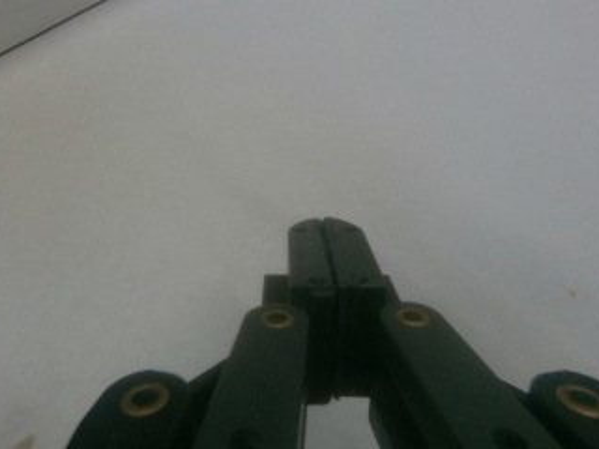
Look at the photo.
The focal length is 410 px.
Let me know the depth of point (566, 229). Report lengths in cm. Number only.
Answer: 17.7
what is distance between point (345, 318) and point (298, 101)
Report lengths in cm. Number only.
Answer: 15.1
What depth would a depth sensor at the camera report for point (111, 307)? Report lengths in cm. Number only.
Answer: 14.8
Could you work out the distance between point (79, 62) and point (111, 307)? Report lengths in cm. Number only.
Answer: 14.5
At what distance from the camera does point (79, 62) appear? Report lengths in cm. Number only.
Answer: 21.5
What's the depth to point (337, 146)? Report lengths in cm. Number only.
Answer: 19.4
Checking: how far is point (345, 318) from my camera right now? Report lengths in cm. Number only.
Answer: 8.1
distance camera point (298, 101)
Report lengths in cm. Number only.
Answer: 20.8
